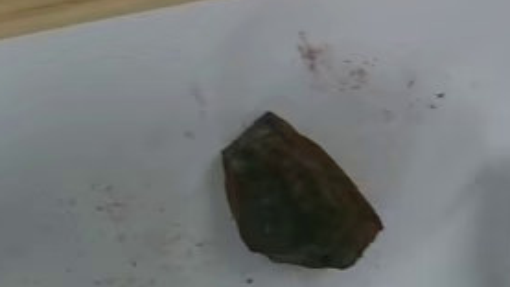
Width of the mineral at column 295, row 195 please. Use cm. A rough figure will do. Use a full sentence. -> To grasp the mineral at column 295, row 195, the gripper must open about 3 centimetres.
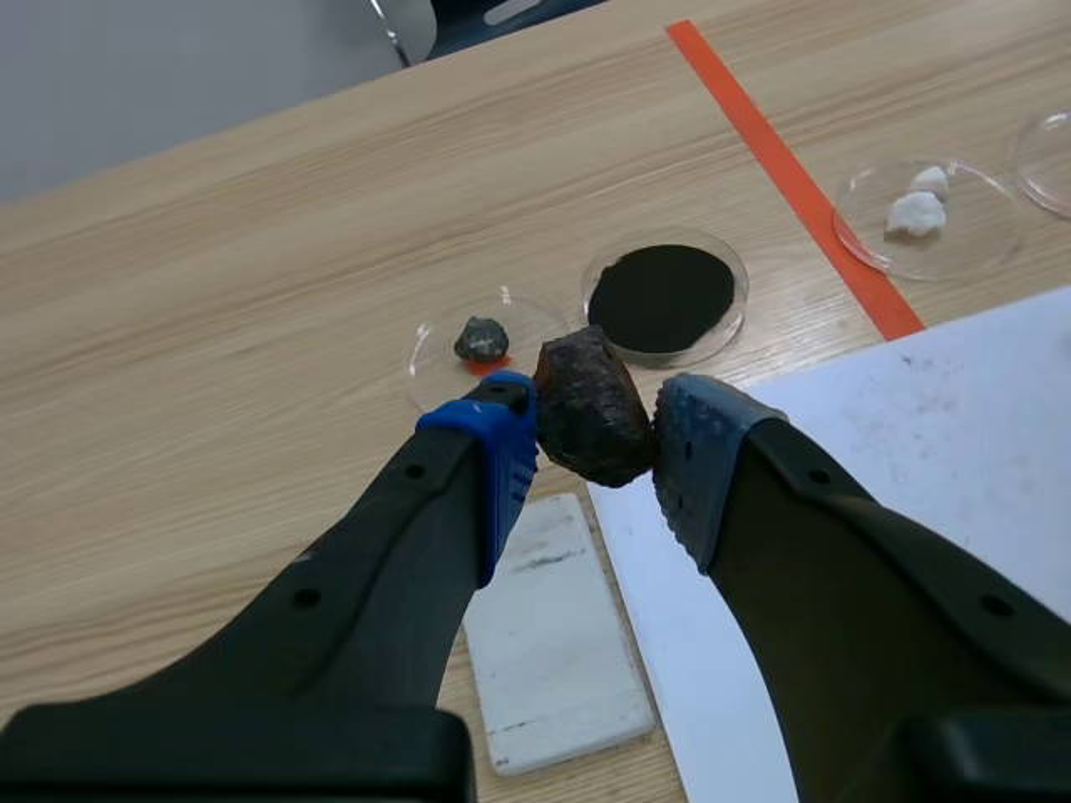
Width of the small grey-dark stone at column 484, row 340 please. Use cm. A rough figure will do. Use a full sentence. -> To grasp the small grey-dark stone at column 484, row 340, the gripper must open about 3 centimetres.
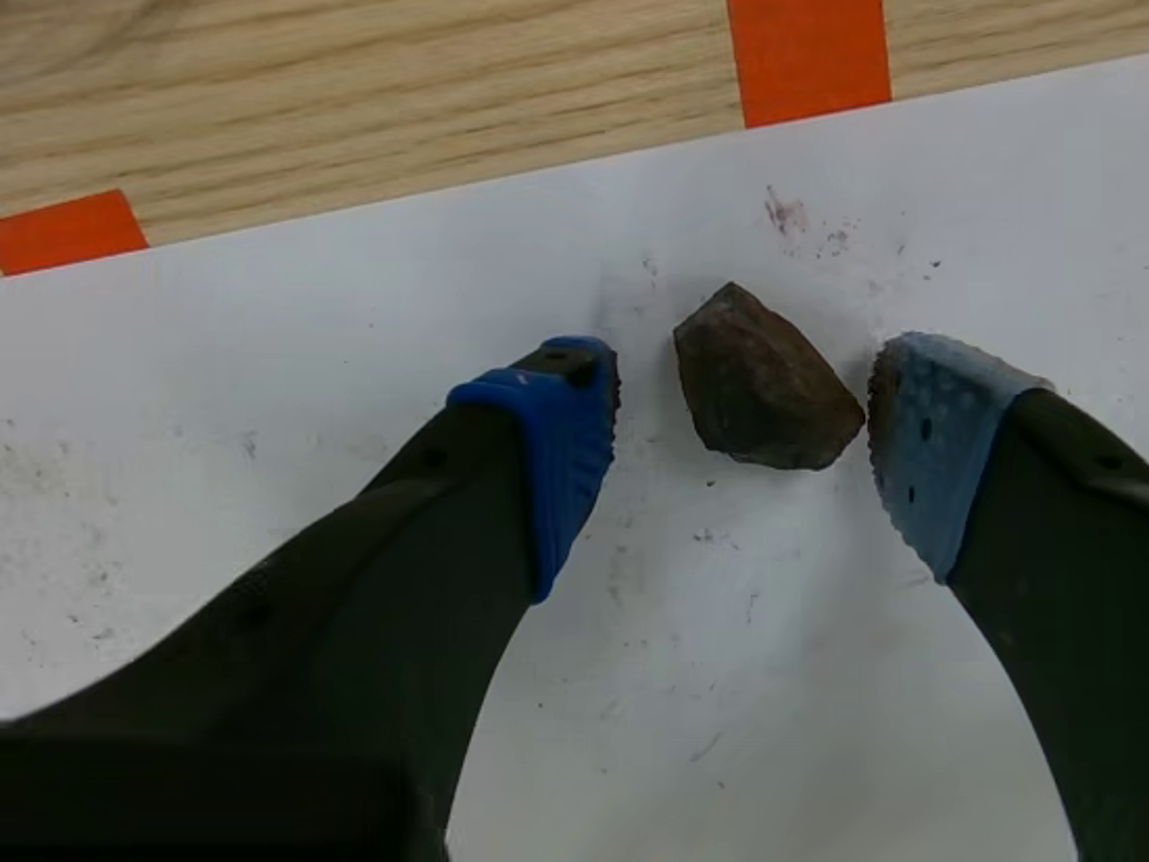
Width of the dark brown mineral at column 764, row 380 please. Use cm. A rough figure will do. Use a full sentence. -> To grasp the dark brown mineral at column 764, row 380, the gripper must open about 3 centimetres.
